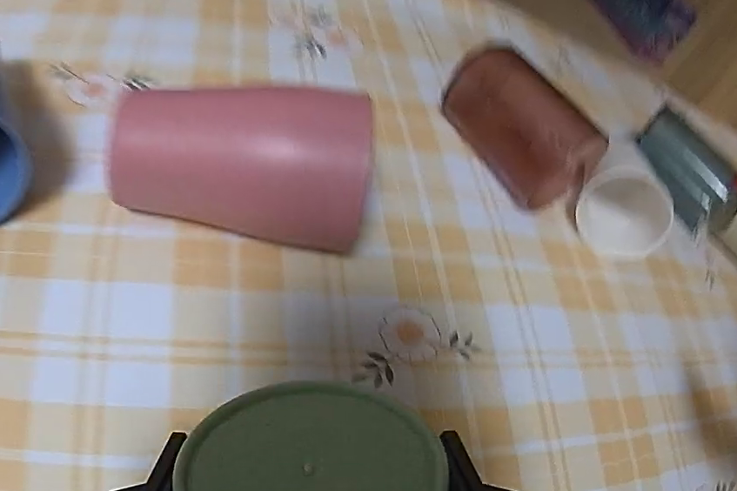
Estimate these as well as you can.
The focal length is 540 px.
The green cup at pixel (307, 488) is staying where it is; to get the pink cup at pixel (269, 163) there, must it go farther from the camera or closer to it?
Closer.
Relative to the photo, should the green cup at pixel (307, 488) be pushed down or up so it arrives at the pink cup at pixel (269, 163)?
Up.
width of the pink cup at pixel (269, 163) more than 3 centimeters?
Yep.
